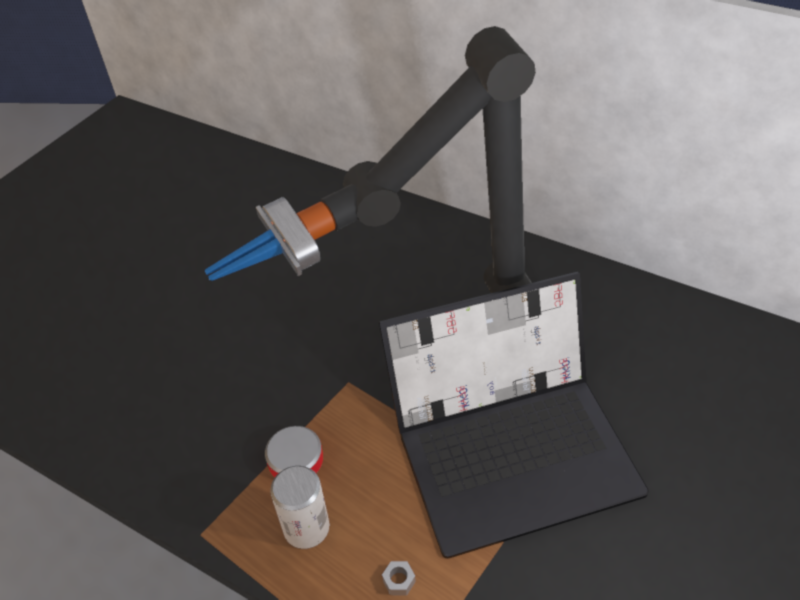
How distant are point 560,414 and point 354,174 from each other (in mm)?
492

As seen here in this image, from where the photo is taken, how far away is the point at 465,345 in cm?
116.6

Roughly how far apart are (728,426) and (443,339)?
0.468 metres

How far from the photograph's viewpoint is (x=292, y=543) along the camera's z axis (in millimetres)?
1081

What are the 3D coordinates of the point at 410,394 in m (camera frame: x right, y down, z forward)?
(0.016, 0.144, 1.174)

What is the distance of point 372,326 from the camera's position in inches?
53.68

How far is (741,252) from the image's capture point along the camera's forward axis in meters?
1.296

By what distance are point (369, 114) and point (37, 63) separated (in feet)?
8.080

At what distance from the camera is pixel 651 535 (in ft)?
3.547

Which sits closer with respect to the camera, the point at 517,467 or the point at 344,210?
the point at 344,210

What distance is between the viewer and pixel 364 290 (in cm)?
142.4

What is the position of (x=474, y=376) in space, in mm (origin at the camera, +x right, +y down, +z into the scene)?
(115, 118, 1191)

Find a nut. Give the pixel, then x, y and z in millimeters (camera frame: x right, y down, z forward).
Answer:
(395, 569), at (-6, 367, 1049)

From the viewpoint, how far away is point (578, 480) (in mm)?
1130

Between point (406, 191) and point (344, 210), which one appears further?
point (406, 191)

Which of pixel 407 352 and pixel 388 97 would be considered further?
pixel 388 97

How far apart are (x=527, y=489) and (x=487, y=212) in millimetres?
611

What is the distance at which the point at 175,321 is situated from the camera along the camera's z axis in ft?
4.561
